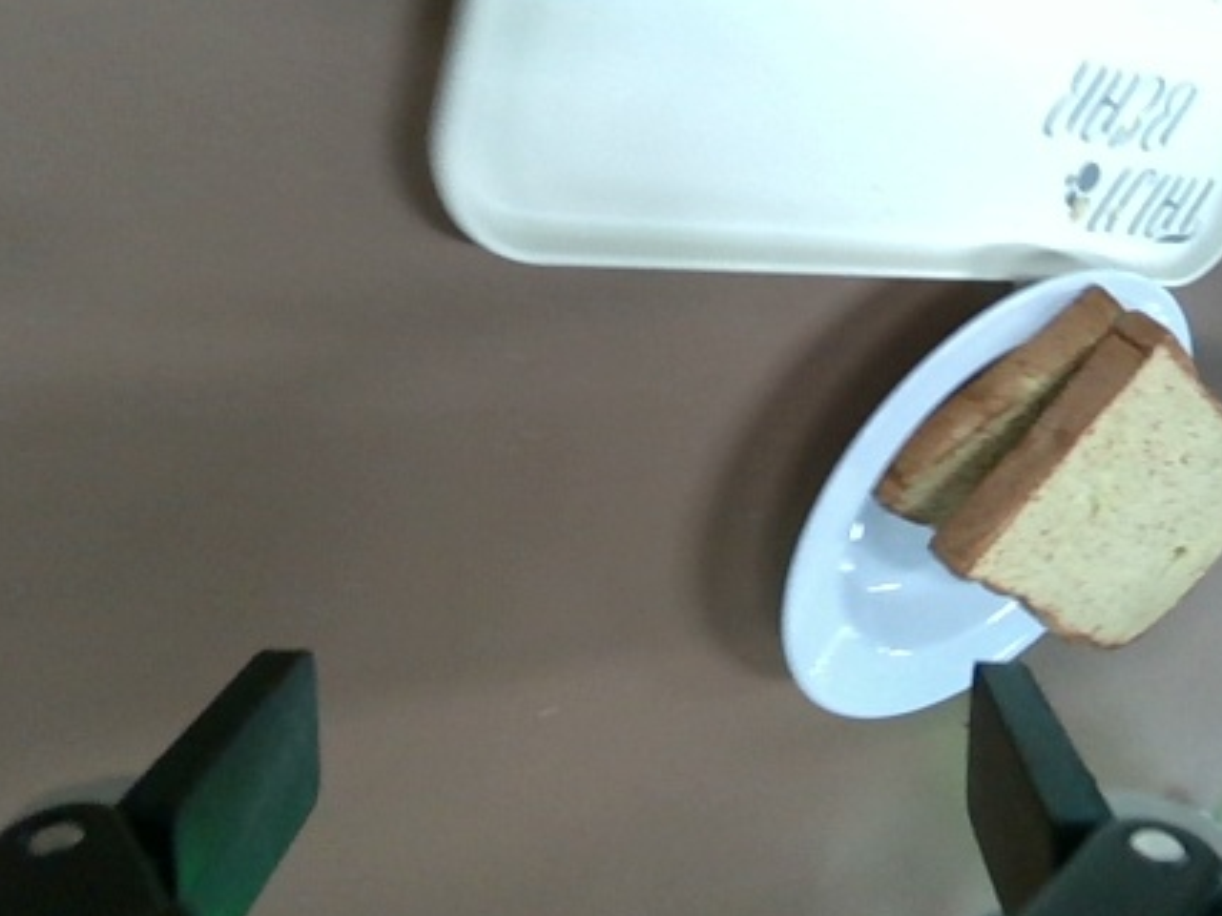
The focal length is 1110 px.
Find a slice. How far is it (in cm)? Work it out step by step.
Pixel: (977, 425)
Edges: (899, 511), (1098, 287)
Apparent size = √((1098 - 899)² + (511 - 287)²) = 300 px
Actual size ≈ 11.2 cm
Distance from the camera = focal length · actual size / apparent size = 1110 · 11.2 / 300 = 41.4 cm
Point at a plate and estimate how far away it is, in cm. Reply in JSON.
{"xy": [888, 634], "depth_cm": 47.5}
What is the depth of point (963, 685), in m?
0.533
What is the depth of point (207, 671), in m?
0.322
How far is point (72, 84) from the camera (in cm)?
23.5
